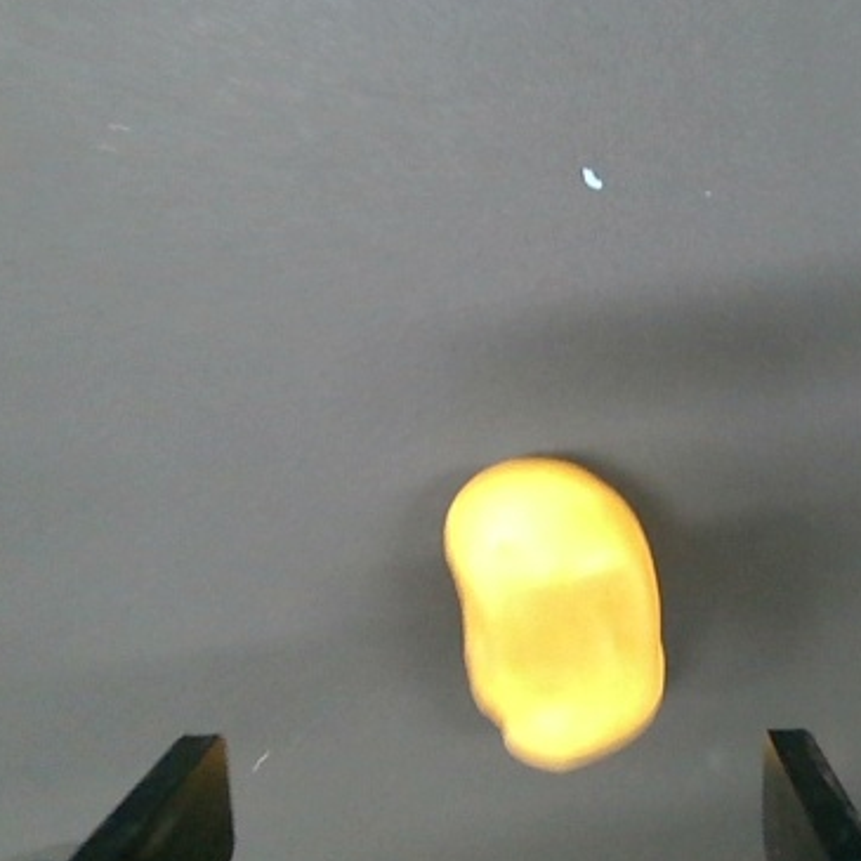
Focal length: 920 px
How wide does the potato measure?
(a) 1.5 centimetres
(b) 11.6 centimetres
(c) 3.0 centimetres
(d) 5.9 centimetres
d
The potato, length end to end?
(a) 2.3 centimetres
(b) 9.4 centimetres
(c) 1.1 centimetres
(d) 4.6 centimetres
b
How far from the camera would you say the potato is?
(a) 52.9 centimetres
(b) 12.8 centimetres
(c) 6.3 centimetres
(d) 26.1 centimetres
d
